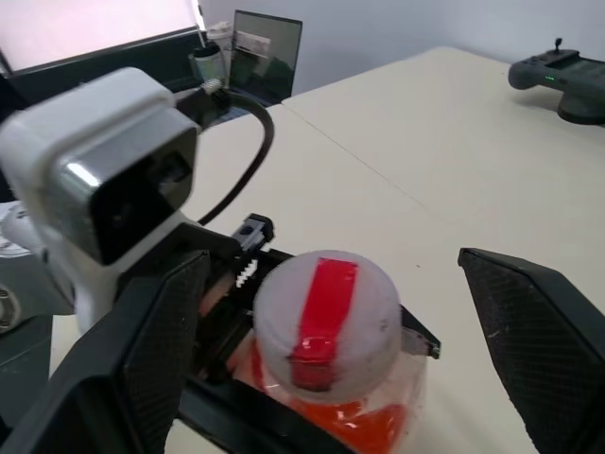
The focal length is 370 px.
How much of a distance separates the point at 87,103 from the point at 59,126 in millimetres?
10

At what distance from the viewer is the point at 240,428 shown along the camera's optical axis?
103 mm

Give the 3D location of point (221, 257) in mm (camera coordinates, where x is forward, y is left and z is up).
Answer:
(139, 28, -11)

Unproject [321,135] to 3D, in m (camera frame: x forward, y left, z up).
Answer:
(0.561, -0.037, 0.140)

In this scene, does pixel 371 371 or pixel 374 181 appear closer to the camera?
pixel 371 371

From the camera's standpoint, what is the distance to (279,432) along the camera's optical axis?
100 millimetres

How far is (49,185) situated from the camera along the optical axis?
0.09m

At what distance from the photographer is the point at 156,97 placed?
0.11 m

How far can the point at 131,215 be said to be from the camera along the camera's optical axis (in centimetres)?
11.0

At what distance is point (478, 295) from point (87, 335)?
0.288 feet

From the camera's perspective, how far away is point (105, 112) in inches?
3.87

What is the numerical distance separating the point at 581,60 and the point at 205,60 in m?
0.87

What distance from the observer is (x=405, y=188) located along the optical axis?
17.07 inches

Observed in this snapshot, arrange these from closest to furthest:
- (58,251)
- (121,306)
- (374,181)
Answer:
(121,306)
(58,251)
(374,181)

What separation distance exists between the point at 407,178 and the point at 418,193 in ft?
0.11

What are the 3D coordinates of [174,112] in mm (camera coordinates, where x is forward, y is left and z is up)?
(111, 37, 35)

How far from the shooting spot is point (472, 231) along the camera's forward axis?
14.37 inches

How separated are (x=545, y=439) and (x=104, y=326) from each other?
0.273 ft

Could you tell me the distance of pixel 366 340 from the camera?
3.64 inches

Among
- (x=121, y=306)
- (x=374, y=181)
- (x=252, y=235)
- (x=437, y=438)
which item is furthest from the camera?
(x=374, y=181)

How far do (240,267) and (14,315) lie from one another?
144 mm

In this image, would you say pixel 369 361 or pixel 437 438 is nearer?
pixel 369 361

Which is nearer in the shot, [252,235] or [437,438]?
[252,235]
